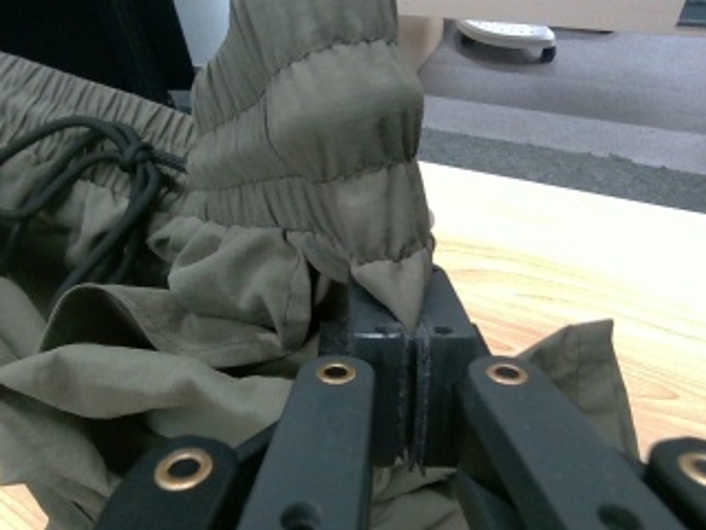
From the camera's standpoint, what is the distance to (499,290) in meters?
0.36

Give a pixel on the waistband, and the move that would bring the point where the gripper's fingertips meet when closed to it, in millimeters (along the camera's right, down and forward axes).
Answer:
(325,166), offset (-13, -24, -25)

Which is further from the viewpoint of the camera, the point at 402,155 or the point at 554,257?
the point at 554,257

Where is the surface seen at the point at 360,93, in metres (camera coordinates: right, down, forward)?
(0.001, -0.028, 0.079)

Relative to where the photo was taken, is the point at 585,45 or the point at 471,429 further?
the point at 585,45

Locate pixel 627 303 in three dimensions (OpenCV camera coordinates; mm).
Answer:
(195, 27, 340)

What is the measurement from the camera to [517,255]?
381mm

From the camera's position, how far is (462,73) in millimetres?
1795

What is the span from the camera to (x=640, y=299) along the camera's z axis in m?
0.34

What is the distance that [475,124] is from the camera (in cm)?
156.4

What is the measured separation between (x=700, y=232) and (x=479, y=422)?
405mm

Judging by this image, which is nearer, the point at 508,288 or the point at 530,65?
the point at 508,288

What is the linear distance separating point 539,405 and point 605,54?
2.11 metres

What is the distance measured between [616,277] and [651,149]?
1.28m

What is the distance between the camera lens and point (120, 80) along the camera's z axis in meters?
1.62

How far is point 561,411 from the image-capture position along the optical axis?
6.3 centimetres

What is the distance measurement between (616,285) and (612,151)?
1237 millimetres

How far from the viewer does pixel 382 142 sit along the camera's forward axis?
0.08 meters
